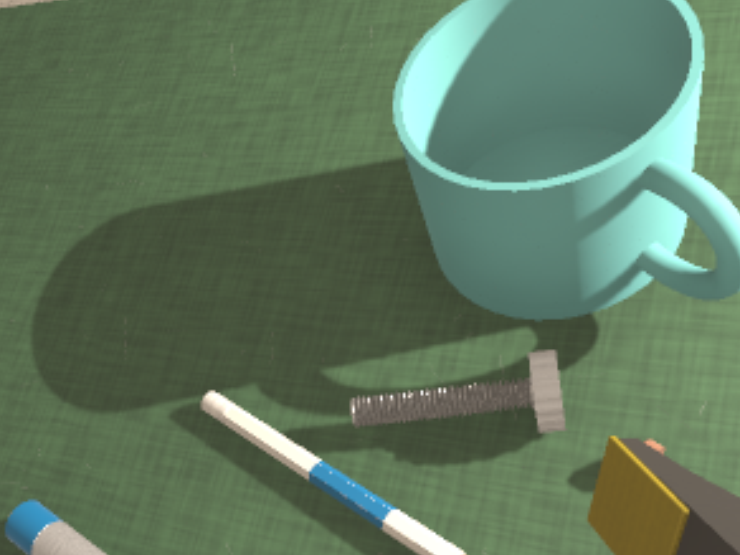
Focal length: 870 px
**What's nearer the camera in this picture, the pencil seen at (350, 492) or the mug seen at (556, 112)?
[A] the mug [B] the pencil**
B

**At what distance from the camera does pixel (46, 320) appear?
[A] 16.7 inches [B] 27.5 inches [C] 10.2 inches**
A

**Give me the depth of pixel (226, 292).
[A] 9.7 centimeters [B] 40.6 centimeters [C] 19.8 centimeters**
B

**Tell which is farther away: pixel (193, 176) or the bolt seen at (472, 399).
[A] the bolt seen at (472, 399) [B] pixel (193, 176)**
B

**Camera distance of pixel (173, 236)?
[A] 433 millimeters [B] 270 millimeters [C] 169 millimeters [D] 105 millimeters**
A

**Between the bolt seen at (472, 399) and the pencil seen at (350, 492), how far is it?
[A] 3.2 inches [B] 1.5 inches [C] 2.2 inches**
C

